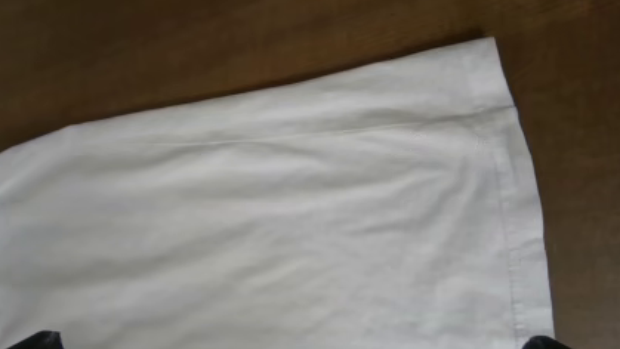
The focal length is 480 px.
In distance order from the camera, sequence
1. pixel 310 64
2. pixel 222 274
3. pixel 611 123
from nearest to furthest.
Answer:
pixel 611 123
pixel 310 64
pixel 222 274

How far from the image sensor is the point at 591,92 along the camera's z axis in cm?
25.0

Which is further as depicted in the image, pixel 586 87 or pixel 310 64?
pixel 310 64

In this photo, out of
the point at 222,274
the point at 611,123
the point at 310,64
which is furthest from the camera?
the point at 222,274

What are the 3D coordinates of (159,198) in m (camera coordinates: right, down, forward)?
(-0.103, 0.017, 0.324)

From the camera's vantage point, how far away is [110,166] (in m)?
0.333

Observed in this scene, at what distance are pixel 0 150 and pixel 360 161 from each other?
27.8cm

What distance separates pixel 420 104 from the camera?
273 mm

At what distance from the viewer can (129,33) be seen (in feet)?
1.054

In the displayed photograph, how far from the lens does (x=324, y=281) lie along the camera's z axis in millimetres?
295

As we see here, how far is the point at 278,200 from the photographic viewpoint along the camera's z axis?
0.983 ft

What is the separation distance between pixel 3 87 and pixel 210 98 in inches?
6.91

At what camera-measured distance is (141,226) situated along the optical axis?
329mm

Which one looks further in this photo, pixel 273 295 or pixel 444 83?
pixel 273 295

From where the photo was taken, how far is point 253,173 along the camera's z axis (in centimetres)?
30.3

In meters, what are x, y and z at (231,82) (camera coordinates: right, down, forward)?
(-0.050, -0.058, 0.303)

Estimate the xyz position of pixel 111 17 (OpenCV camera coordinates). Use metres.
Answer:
(-0.136, -0.108, 0.325)

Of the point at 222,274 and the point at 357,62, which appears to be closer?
the point at 357,62

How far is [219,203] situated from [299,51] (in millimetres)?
109

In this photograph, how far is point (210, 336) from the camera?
31.9 centimetres

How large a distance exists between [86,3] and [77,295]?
21.0 cm

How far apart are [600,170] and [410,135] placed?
9.7cm

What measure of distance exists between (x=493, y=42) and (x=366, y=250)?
5.32 inches
